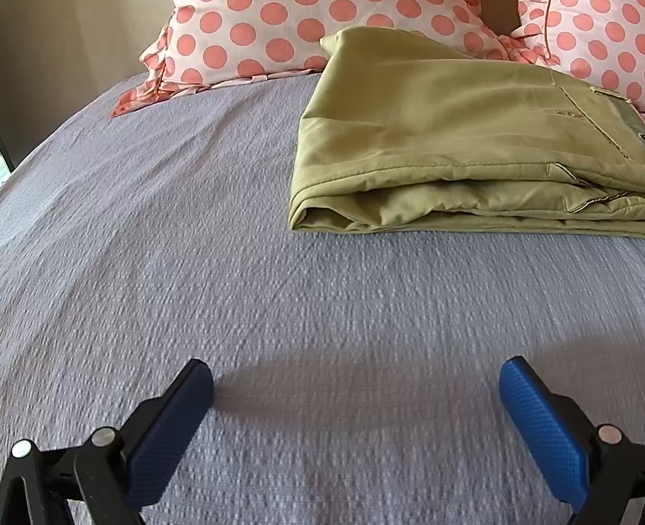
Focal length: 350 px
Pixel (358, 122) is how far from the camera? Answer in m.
0.193 metres
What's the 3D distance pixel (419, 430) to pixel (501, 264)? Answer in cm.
8.5 centimetres
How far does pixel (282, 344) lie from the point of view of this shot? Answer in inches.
4.9 inches
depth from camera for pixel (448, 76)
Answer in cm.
23.0 centimetres
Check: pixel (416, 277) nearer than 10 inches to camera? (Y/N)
Y
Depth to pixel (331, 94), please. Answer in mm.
214 millimetres
